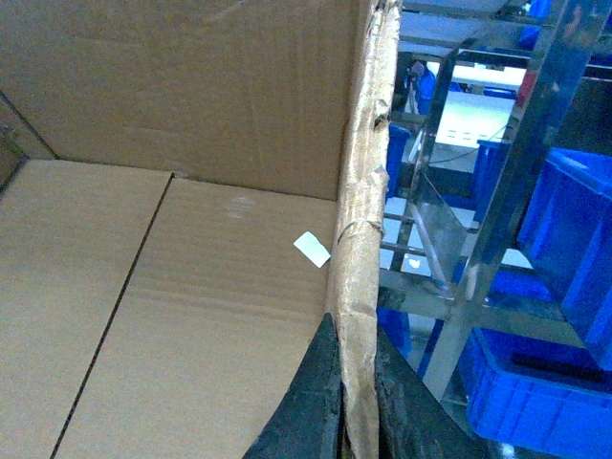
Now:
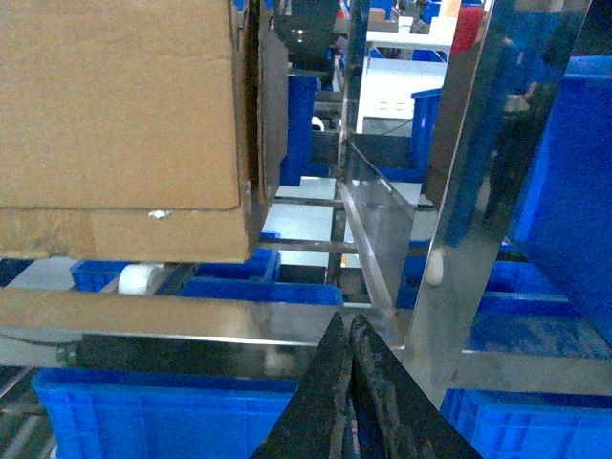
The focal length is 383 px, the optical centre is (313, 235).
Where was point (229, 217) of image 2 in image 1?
hidden
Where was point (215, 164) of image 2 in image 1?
hidden
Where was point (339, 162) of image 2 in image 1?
[412, 187]
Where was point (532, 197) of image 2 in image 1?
[543, 232]
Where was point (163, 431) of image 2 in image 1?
hidden
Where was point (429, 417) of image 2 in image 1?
on the gripper
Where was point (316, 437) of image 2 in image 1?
on the gripper
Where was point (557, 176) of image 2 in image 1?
[557, 221]
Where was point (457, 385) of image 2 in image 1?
[478, 324]
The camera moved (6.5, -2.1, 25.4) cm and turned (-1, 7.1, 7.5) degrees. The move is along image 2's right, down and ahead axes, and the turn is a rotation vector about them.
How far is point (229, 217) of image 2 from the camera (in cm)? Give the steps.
Same point in image 1: hidden, so can't triangulate
Depth by eye ~ 29.1 cm
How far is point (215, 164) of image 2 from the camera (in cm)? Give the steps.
Same point in image 1: hidden, so can't triangulate
Depth by eye ~ 27.4 cm
